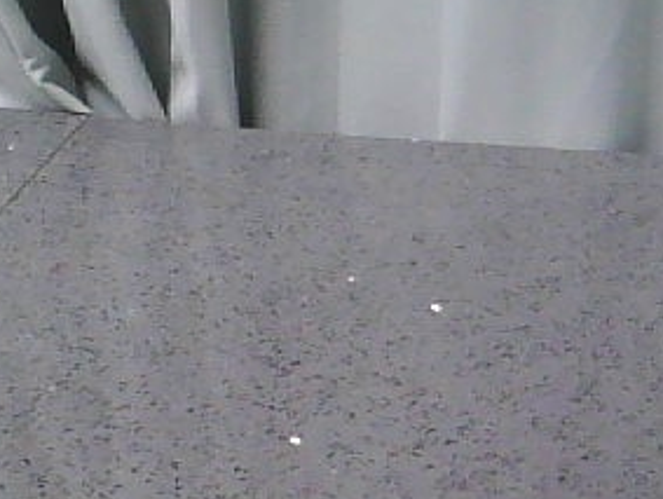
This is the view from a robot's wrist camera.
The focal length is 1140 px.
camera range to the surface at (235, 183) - 582 mm.
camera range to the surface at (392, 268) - 510 mm.
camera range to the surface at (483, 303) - 484 mm.
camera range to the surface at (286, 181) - 583 mm.
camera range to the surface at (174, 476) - 393 mm.
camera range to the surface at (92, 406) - 428 mm.
